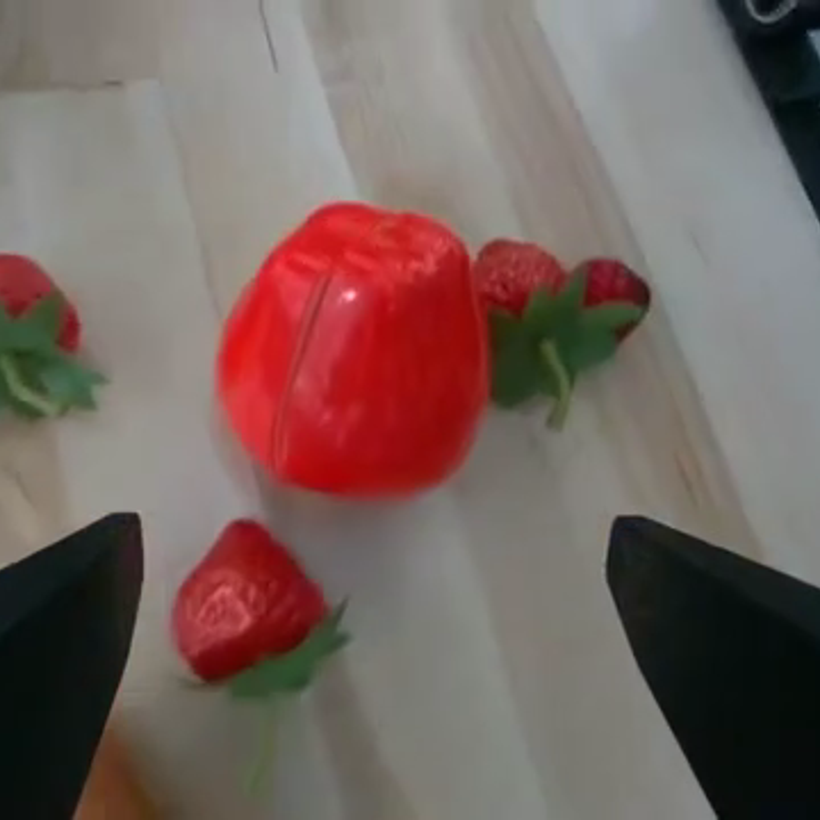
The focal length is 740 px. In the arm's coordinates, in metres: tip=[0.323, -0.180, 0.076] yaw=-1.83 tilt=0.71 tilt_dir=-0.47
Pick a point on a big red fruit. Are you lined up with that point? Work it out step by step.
Big red fruit: at (351, 345)
Going straight down, the gripper lands at: (321, 584)
Error right in the image ≈ 0.001 m
Error up in the image ≈ 0.041 m
Image right, in the arm's axes = (cos(yaw), sin(yaw)) = (cos(-1.83), sin(-1.83)) = (-0.256, -0.967)
Image up, in the arm's axes = (-sin(yaw), cos(yaw)) = (0.967, -0.256)
Move = error right * image right + error up * image up = 0.001 * (-0.256, -0.967) + 0.041 * (0.967, -0.256) = (0.039, -0.011) m
New position = tip + move = (0.323, -0.180) + (0.039, -0.011) = (0.362, -0.191) m
Length of the move = sqrt(0.039^2 + (-0.011)^2) = 0.041 m
Lined up (within 0.02 m)? 0.041 >= 0.02, so no
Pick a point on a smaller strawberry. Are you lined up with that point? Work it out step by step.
Smaller strawberry: at (251, 604)
Going straight down, the gripper lands at: (321, 584)
Error right in the image ≈ -0.014 m
Error up in the image ≈ -0.005 m
Image right, in the arm's axes = (cos(yaw), sin(yaw)) = (cos(-1.83), sin(-1.83)) = (-0.256, -0.967)
Image up, in the arm's axes = (-sin(yaw), cos(yaw)) = (0.967, -0.256)
Move = error right * image right + error up * image up = -0.014 * (-0.256, -0.967) + (-0.005) * (0.967, -0.256) = (-0.001, 0.015) m
New position = tip + move = (0.323, -0.180) + (-0.001, 0.015) = (0.322, -0.165) m
Length of the move = sqrt((-0.001)^2 + 0.015^2) = 0.015 m
Lined up (within 0.02 m)? 0.015 < 0.02, so yes
